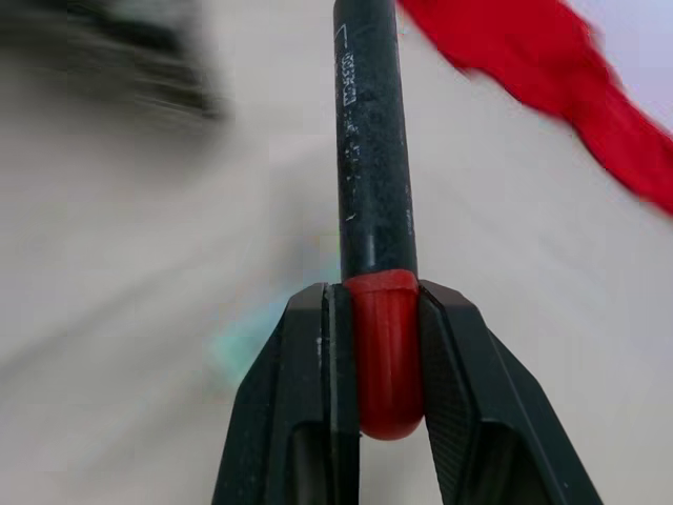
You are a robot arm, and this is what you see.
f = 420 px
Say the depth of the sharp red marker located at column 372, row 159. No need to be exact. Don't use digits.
four inches
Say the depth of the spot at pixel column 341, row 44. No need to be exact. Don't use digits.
five inches
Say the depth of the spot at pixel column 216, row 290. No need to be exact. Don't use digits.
seven inches
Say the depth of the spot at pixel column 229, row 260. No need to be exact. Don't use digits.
seven inches
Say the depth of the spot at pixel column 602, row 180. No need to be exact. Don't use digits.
seventeen inches
